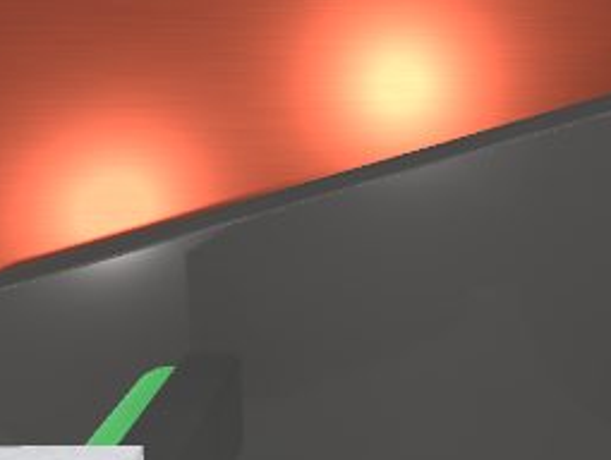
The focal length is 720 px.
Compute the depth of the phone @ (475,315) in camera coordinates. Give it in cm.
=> about 11.1 centimeters
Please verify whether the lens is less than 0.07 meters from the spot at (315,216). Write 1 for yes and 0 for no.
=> 0
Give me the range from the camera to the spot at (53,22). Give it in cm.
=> about 11.6 centimeters
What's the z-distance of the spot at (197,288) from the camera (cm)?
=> about 11.5 centimeters
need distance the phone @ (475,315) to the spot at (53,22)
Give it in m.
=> about 0.080 meters
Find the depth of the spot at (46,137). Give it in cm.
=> about 12.0 centimeters
